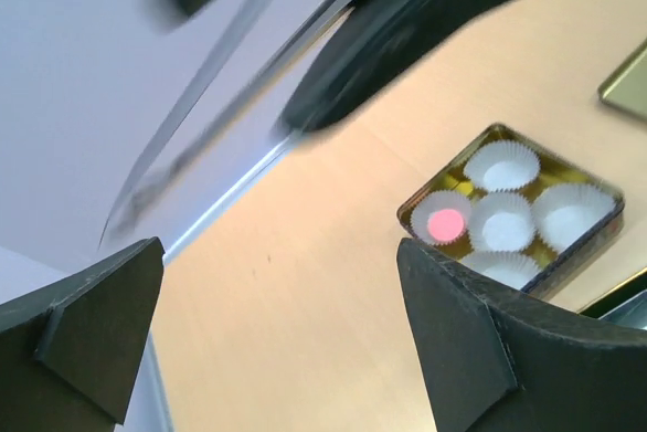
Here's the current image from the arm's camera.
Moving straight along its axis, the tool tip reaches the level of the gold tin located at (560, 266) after 0.128 m.
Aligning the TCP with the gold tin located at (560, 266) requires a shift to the right.
